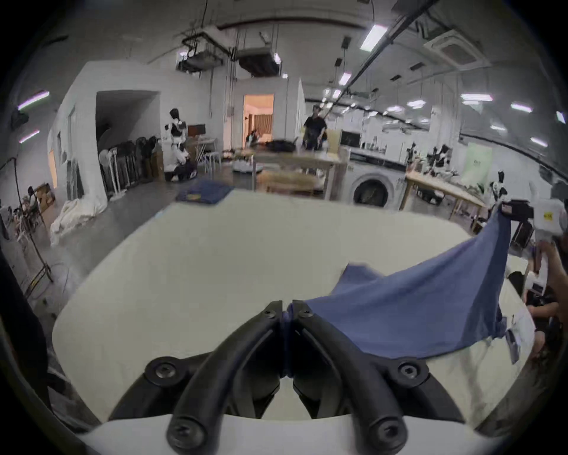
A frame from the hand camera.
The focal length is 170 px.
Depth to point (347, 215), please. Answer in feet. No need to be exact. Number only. 3
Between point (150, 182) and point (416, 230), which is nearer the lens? point (416, 230)
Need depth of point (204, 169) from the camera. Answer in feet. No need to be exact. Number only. 13
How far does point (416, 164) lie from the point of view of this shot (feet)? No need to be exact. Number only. 16
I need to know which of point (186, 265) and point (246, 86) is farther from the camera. point (246, 86)
